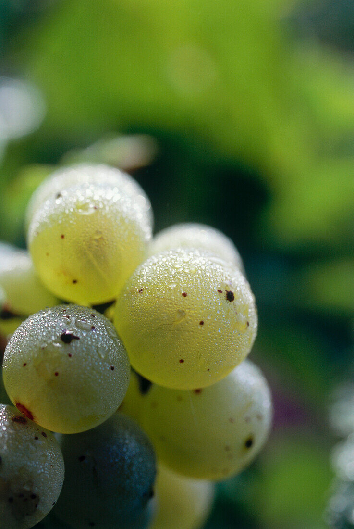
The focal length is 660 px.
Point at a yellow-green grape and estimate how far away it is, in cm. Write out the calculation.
Location: (186, 318)
Edges: (116, 328), (255, 308)
Size in the image = sqrt((255 - 116)**2 + (328 - 308)**2) = 140 px
True size ~ 1.5 cm
Depth = focal length * true size / size in the image = 660 * 1.5 / 140 = 7.1 cm
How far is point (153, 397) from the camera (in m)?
0.079
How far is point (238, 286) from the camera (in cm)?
7.0
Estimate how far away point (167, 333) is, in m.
0.067
